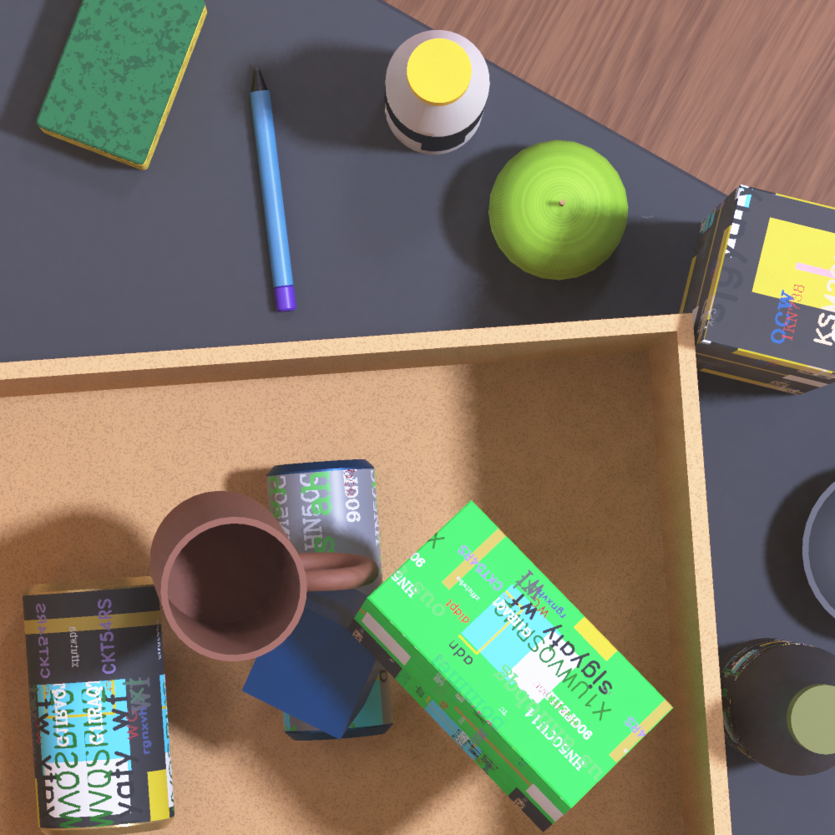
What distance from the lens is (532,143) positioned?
1.838 metres

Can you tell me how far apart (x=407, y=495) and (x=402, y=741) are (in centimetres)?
12.2

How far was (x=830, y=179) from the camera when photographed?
244.2 cm

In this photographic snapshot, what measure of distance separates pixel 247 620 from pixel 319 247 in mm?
217

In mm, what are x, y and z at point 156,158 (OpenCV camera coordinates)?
(-130, -129, 1835)

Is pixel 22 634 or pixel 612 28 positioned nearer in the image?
pixel 22 634

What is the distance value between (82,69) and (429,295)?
20.5 cm

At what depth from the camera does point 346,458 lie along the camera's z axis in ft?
5.996

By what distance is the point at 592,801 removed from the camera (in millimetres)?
1823

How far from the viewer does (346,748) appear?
5.979ft

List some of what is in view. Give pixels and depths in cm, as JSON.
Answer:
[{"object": "bottle", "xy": [780, 705], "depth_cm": 164.1}, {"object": "sponge", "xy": [121, 75], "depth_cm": 180.3}]

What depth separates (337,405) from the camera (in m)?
1.828

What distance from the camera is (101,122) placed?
5.912ft

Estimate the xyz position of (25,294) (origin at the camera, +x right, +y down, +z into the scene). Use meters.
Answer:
(-0.195, -0.061, 1.831)

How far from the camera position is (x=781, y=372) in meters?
1.715

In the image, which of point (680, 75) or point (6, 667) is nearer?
point (6, 667)

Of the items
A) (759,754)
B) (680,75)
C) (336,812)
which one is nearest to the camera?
(759,754)

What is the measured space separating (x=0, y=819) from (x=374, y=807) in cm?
18.5
